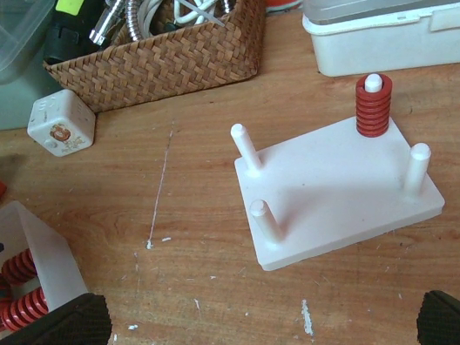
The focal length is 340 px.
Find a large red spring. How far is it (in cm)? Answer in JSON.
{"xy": [372, 105], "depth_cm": 28.7}
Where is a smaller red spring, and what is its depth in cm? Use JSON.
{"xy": [17, 269], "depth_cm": 33.2}
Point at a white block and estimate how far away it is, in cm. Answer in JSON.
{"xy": [329, 182], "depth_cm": 30.6}
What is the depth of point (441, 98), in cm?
34.0
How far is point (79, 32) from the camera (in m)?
0.409
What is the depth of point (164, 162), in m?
0.395
